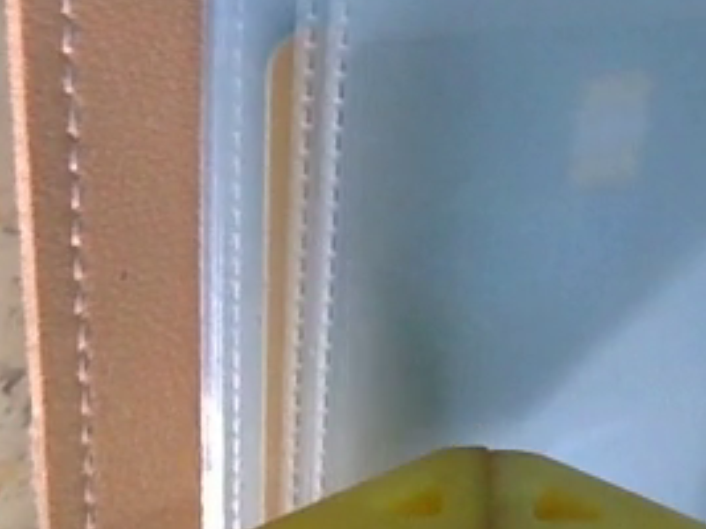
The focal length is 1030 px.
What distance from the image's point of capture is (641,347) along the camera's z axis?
0.340ft

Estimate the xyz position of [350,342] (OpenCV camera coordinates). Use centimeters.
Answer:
(0.0, 0.6, 9.0)

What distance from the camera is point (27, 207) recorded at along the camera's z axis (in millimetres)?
77

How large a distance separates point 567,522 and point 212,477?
3.2 cm

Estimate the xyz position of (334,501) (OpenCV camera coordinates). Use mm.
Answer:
(-1, 18, 83)

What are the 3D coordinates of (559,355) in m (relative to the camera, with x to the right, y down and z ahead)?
(0.020, 0.009, 0.099)

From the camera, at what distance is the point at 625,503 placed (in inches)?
3.15

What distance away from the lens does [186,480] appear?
9.4 centimetres

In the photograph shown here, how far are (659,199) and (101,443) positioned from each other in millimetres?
54

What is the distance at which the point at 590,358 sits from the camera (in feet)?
0.331

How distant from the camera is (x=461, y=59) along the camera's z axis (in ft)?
0.261

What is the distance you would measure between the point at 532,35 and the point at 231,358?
0.119 feet

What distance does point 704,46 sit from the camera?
0.089m

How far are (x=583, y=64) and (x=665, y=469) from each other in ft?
0.168

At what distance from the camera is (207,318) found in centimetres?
8.7

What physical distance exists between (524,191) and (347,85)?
0.019 metres

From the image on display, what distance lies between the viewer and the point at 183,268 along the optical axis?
86 millimetres
